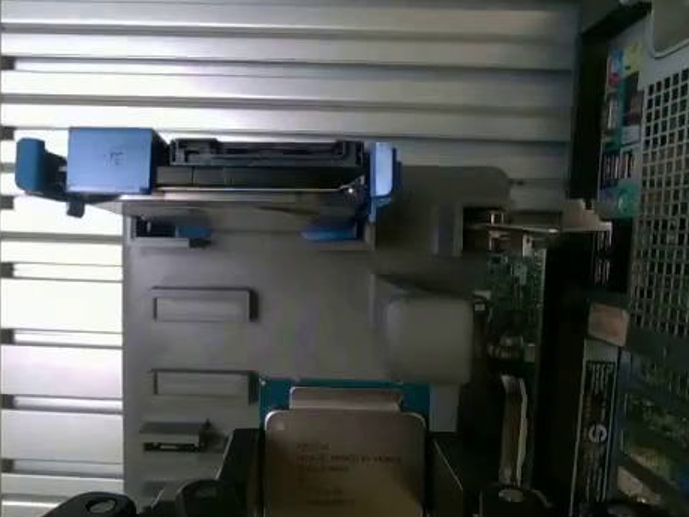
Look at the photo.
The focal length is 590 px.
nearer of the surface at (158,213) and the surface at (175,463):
surface at (158,213)
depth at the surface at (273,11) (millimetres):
337
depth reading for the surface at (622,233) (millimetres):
299
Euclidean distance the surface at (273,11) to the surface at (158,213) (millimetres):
162
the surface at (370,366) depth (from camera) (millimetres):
336
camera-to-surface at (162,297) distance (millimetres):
321
